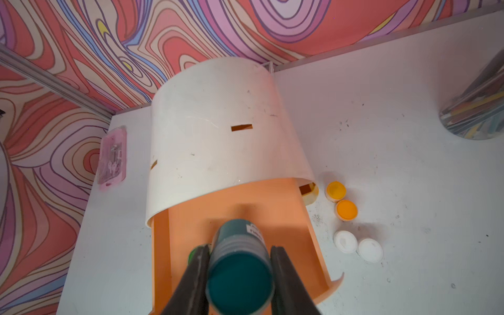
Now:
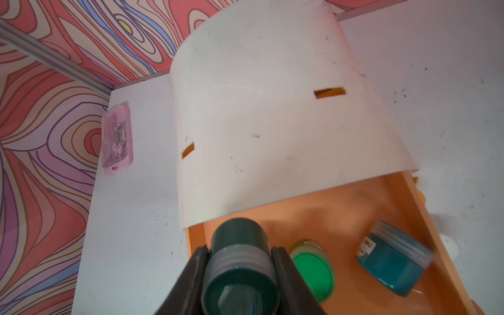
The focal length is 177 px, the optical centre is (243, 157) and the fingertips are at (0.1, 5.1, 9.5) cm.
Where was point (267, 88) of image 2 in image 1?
[204, 123]
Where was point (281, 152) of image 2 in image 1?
[205, 165]
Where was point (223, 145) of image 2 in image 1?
[173, 160]
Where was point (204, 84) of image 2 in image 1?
[168, 118]
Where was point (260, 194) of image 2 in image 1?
[189, 192]
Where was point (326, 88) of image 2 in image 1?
[240, 124]
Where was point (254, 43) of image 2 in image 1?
[202, 93]
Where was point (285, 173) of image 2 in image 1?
[205, 178]
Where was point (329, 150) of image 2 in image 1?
[234, 163]
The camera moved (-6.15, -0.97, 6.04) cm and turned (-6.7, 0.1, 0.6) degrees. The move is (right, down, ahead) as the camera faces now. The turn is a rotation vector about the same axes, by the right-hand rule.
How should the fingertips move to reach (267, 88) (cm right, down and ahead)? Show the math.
In image 1: (204, 123)
Lens distortion: small
Without the rotation = (204, 123) rotated by (6.7, -0.1, -0.6) degrees = (202, 101)
Disparity in x = 202 - 267 = -65 px
Pixels from centre = 202 - 243 = -41 px
Depth = (focal length * move right - pixels from centre * move ahead) / disparity = (177 * (-6.15) - (-41) * 6.04) / (-65) = (-1088.55 - (-247.64)) / (-65) = -840.91 / (-65) = 12.9 cm
Right of the camera: about 1.8 cm
Down from the camera: about -4.7 cm
Offset = (right, down, depth) - fingertips = (1.8, -4.7, 12.9) - (0.1, 5.1, 9.5) = (1.7, -9.8, 3.4) cm
Between the fingers? no
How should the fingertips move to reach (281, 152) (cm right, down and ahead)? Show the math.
In image 1: (205, 165)
Lens distortion: small
Without the rotation = (205, 165) rotated by (6.7, -0.1, -0.6) degrees = (205, 145)
Disparity in x = 205 - 281 = -76 px
Pixels from centre = 205 - 243 = -38 px
Depth = (focal length * move right - pixels from centre * move ahead) / disparity = (177 * (-6.15) - (-38) * 6.04) / (-76) = (-1088.55 - (-229.52)) / (-76) = -859.03 / (-76) = 11.3 cm
Right of the camera = (x - centre x) * depth / focal length = (281 - 243) * 11.3 / 177 = 2.4 cm
Down from the camera = (y - centre y) * depth / focal length = (152 - 157) * 11.3 / 177 = -0.3 cm
Offset = (right, down, depth) - fingertips = (2.4, -0.3, 11.3) - (0.1, 5.1, 9.5) = (2.3, -5.4, 1.8) cm
Between the fingers? no
